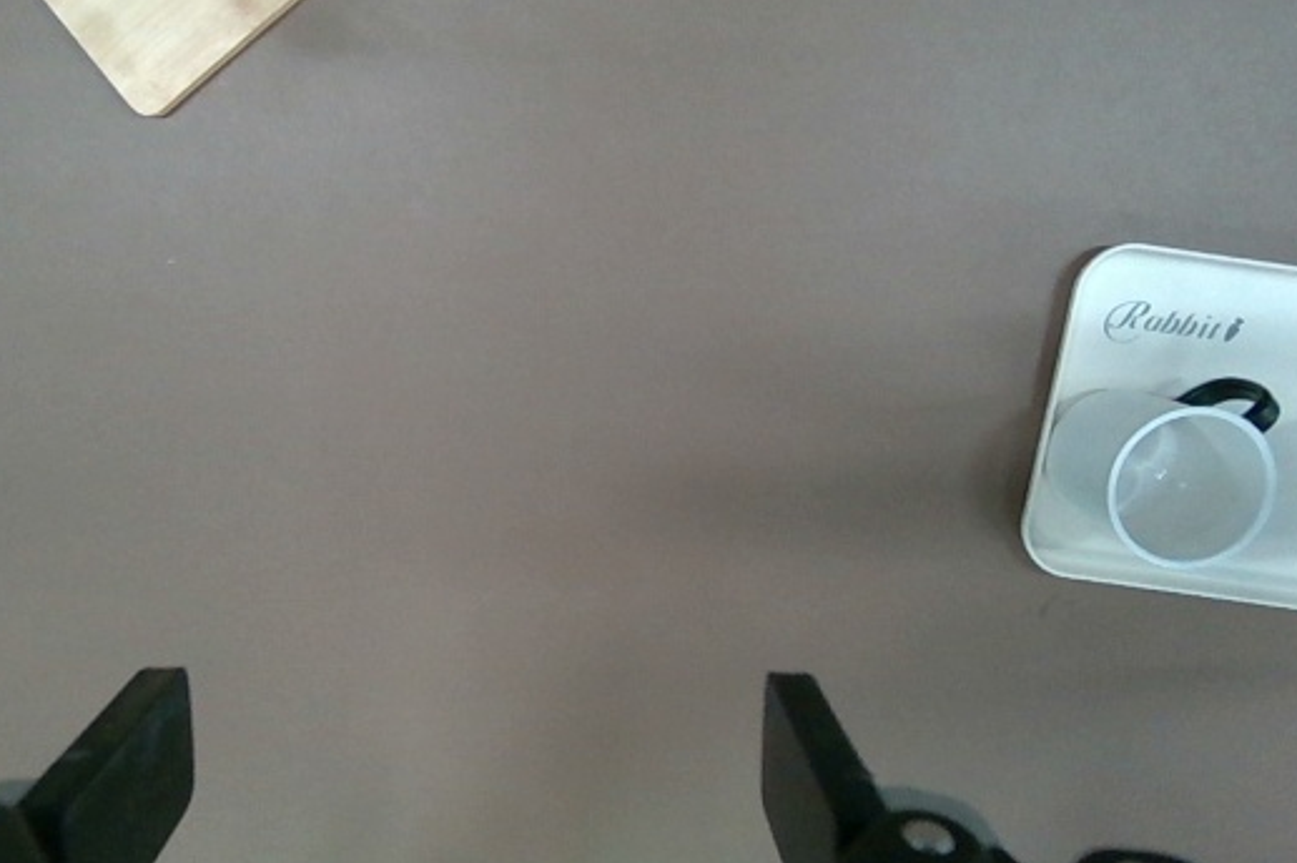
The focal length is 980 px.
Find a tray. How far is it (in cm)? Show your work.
Pixel: (1162, 322)
Edge pixels: (1172, 590), (1219, 257)
Size in pixels = √((1219 − 1172)² + (590 − 257)²) = 336 px
Physical size ≈ 22.1 cm
Distance = focal length × physical size ÷ size in pixels = 980 × 22.1 ÷ 336 = 64.5 cm
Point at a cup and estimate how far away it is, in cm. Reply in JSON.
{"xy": [1172, 475], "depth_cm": 62.8}
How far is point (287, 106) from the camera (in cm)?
61.7
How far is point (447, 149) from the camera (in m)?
0.62
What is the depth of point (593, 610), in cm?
66.0
